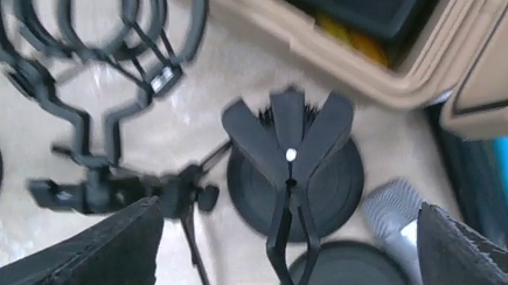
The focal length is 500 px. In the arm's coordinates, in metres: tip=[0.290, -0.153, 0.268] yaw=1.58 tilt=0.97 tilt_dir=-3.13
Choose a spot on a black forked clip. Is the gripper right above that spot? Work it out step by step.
Black forked clip: pixel (286, 155)
Where the gripper would land: (292, 208)
Gap right in the image ~ -0.002 m
Gap up in the image ~ 0.018 m
Image right, in the arm's axes = (cos(yaw), sin(yaw)) = (cos(1.58), sin(1.58)) = (-0.009, 1.000)
Image up, in the arm's axes = (-sin(yaw), cos(yaw)) = (-1.000, -0.009)
Move = gap right * image right + gap up * image up = -0.002 * (-0.009, 1.000) + 0.018 * (-1.000, -0.009) = (-0.018, -0.002) m
Target = tip + move = (0.290, -0.153) + (-0.018, -0.002) = (0.272, -0.155) m
Length of the move = sqrt((-0.018)**2 + (-0.002)**2) = 0.018 m
Lined up (within 0.02 m)? 0.018 < 0.02, so yes
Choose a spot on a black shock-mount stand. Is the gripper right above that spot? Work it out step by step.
Black shock-mount stand: pixel (139, 53)
Where the gripper would land: (292, 208)
Gap right in the image ~ -0.067 m
Gap up in the image ~ 0.064 m
Image right, in the arm's axes = (cos(yaw), sin(yaw)) = (cos(1.58), sin(1.58)) = (-0.009, 1.000)
Image up, in the arm's axes = (-sin(yaw), cos(yaw)) = (-1.000, -0.009)
Move = gap right * image right + gap up * image up = -0.067 * (-0.009, 1.000) + 0.064 * (-1.000, -0.009) = (-0.063, -0.068) m
Target = tip + move = (0.290, -0.153) + (-0.063, -0.068) = (0.227, -0.221) m
Length of the move = sqrt((-0.063)**2 + (-0.068)**2) = 0.093 m
Lined up (within 0.02 m)? 0.093 >= 0.02, so no
